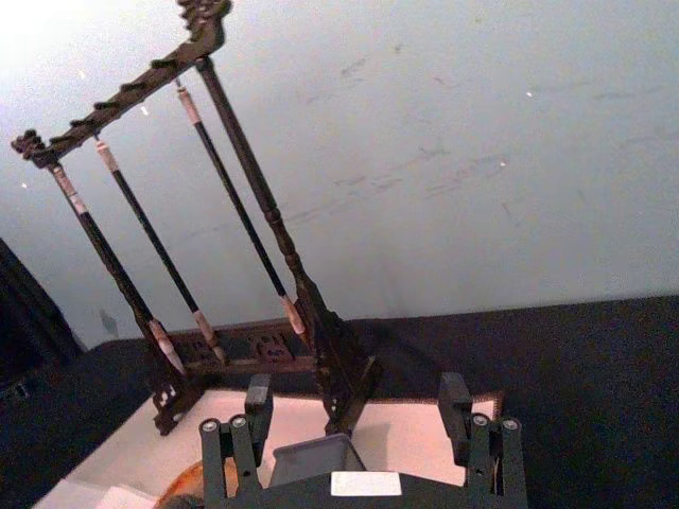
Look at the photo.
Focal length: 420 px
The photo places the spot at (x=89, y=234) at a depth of 447 millimeters.
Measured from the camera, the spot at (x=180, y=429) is 494 millimeters away.
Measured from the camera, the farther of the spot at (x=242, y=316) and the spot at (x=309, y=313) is the spot at (x=242, y=316).
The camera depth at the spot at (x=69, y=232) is 814 millimeters.
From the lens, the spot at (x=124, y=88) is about 316 millimeters away.
